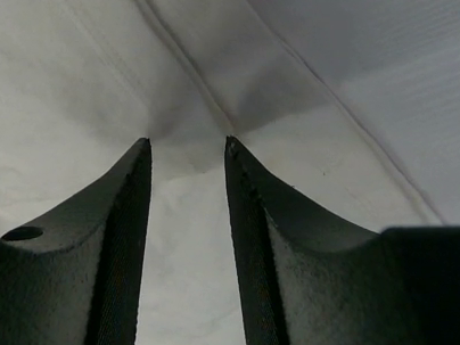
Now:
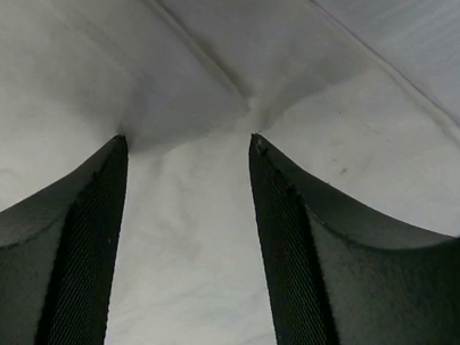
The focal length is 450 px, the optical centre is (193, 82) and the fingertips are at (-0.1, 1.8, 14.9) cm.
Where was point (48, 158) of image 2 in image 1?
[52, 165]
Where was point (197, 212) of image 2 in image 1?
[177, 235]
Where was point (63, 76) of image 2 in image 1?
[86, 99]
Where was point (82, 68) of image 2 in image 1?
[104, 95]
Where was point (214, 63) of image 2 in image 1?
[220, 110]
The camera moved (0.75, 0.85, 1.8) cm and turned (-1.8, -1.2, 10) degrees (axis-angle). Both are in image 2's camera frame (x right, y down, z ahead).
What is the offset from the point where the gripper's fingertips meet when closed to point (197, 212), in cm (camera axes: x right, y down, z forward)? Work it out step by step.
Same point in image 1: (177, 235)
Lens distortion: small
Corrected for the turn = (177, 235) rotated by (1.8, 1.2, -10) degrees = (212, 219)
Shift in x = 212 - 197 = 15 px
Pixels from centre = 212 - 193 = 19 px
Depth = (focal length · move right - pixels from centre · move ahead) / shift = (450 · 0.75 - 19 · 1.8) / 15 = (337.5 - 34.2) / 15 = 303.3 / 15 = 20.2 cm
Right of the camera = (x - centre x) · depth / focal length = (197 - 193) · 20.2 / 450 = 0.2 cm
Down from the camera = (y - centre y) · depth / focal length = (212 - 82) · 20.2 / 450 = 5.8 cm
From the fingertips = (right, down, depth) - fingertips = (0.2, 5.8, 20.2) - (-0.1, 1.8, 14.9) = (0.3, 4.0, 5.3) cm
Between the fingers? no
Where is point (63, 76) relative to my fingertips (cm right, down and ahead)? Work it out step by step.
Same point in image 1: (86, 99)
Lens distortion: small
Corrected for the turn = (86, 99) rotated by (1.8, 1.2, -10) degrees = (99, 102)
Shift in x = 99 - 63 = 36 px
Pixels from centre = 99 - 193 = -94 px
Depth = (focal length · move right - pixels from centre · move ahead) / shift = (450 · 0.75 - (-94) · 1.8) / 36 = (337.5 - (-169.2)) / 36 = 506.7 / 36 = 14.1 cm
Right of the camera = (x - centre x) · depth / focal length = (63 - 193) · 14.1 / 450 = -4.1 cm
Down from the camera = (y - centre y) · depth / focal length = (76 - 82) · 14.1 / 450 = -0.2 cm
From the fingertips = (right, down, depth) - fingertips = (-4.1, -0.2, 14.1) - (-0.1, 1.8, 14.9) = (-4.0, -2.0, -0.8) cm
Between the fingers? no
